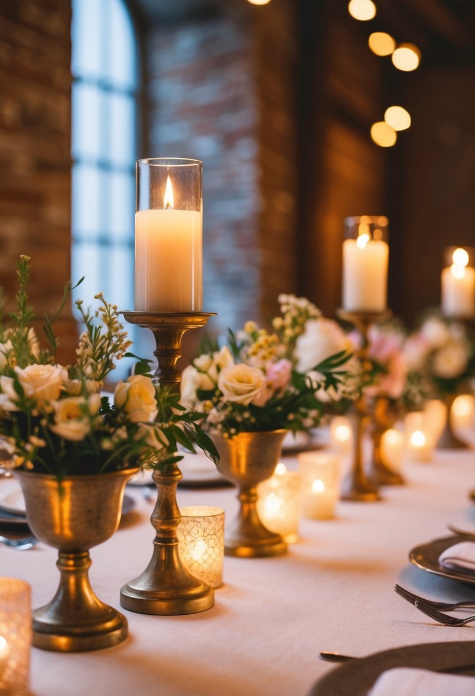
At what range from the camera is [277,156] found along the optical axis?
4130 millimetres

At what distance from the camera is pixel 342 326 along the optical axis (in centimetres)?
391

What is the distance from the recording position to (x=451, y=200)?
509 cm

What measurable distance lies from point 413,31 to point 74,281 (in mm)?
2755

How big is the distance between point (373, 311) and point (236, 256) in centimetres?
241

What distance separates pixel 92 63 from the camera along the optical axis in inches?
149

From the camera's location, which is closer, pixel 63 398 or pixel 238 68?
pixel 63 398

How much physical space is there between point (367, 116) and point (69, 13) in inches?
96.9

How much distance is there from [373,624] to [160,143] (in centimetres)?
353

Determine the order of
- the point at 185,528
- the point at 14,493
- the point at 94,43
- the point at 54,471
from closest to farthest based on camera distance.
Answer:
the point at 54,471, the point at 185,528, the point at 14,493, the point at 94,43

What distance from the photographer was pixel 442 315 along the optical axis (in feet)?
9.91

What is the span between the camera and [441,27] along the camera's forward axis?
4674 mm

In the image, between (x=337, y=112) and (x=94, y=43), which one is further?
(x=337, y=112)

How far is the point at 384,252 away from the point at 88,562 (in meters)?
1.10

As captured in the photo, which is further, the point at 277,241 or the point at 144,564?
the point at 277,241

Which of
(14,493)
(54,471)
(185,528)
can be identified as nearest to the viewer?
(54,471)

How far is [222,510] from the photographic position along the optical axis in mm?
1036

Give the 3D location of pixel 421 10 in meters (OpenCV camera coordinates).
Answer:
(1.06, -1.94, 4.47)

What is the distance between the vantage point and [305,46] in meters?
4.25

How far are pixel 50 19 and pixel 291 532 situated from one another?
2.44 meters

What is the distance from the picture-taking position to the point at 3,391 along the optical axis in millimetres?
802

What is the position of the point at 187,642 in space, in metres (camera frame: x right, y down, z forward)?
(-0.05, 0.32, 0.85)

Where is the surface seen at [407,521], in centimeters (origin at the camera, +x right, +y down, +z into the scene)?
(31, 32, 144)
